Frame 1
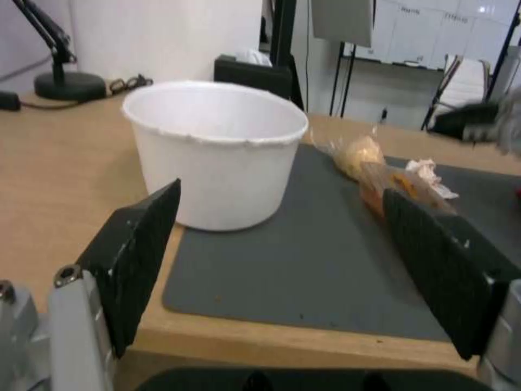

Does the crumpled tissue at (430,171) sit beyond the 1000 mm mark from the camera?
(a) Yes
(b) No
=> b
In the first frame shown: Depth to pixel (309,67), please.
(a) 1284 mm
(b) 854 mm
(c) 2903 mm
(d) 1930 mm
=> c
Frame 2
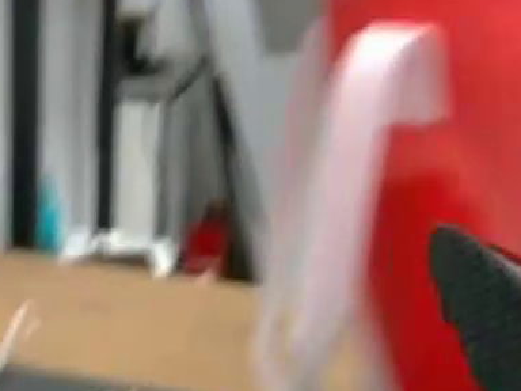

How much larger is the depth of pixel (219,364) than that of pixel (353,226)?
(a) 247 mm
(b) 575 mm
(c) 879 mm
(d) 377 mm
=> d
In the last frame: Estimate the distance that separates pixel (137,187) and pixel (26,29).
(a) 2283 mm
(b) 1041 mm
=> b
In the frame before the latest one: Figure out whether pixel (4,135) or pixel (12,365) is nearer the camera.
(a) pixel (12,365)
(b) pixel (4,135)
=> a
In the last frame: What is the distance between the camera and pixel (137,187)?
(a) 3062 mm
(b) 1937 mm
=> b
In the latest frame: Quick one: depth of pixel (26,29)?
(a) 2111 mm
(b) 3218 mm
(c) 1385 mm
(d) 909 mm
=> d
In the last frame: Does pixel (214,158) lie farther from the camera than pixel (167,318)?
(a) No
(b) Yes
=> b
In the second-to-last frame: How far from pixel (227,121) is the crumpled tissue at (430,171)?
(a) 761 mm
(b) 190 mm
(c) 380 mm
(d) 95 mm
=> c
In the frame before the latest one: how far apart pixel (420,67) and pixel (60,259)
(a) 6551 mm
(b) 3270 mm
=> b
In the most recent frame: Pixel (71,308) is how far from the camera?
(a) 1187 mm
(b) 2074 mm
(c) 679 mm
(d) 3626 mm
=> c
